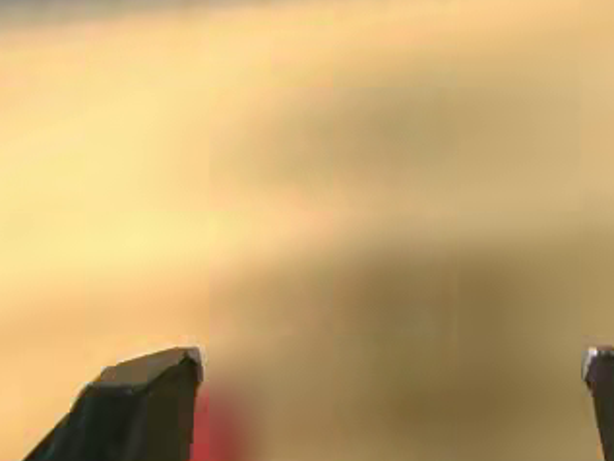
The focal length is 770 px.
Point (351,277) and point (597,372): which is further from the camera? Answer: Point (351,277) sits farther back.
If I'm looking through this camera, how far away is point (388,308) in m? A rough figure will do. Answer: Maybe 0.20 meters.
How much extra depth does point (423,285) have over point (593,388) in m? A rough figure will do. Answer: Just about 0.10 meters.
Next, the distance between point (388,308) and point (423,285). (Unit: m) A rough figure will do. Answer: Approximately 0.01 meters.
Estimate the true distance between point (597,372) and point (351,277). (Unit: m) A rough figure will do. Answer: 0.11 meters
